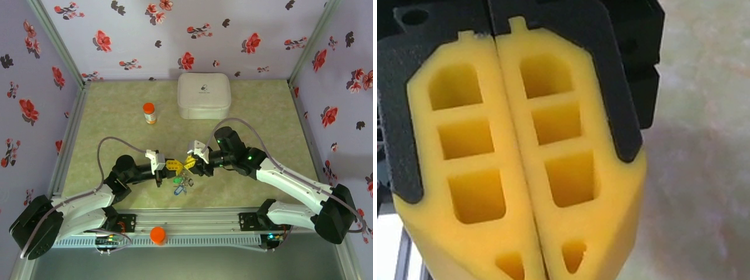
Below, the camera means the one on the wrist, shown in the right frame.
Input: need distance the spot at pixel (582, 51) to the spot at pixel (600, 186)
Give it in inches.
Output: around 1.2 inches
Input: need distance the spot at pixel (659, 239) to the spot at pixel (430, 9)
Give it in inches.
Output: around 10.0 inches
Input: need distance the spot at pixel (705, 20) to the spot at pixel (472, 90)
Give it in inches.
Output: around 16.6 inches
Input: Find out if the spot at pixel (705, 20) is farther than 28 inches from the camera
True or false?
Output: false
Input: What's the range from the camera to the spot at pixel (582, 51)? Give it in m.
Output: around 0.107 meters
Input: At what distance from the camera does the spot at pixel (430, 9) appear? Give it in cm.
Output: around 11.5 centimeters
